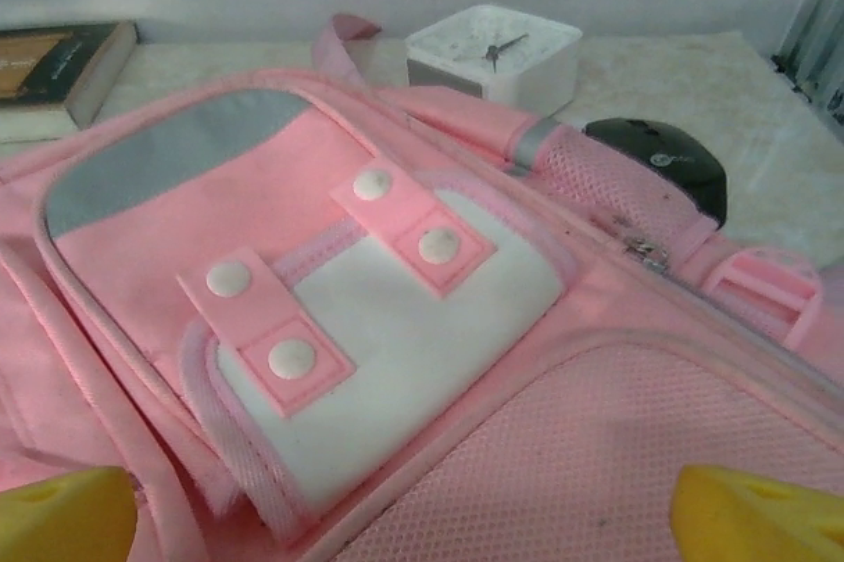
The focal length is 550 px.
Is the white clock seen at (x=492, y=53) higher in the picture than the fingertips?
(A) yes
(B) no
(A)

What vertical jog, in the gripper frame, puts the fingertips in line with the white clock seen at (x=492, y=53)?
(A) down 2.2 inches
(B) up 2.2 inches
(B)

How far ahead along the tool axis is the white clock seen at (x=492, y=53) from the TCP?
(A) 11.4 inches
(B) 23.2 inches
(A)

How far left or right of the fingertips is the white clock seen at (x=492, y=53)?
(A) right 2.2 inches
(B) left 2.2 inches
(A)

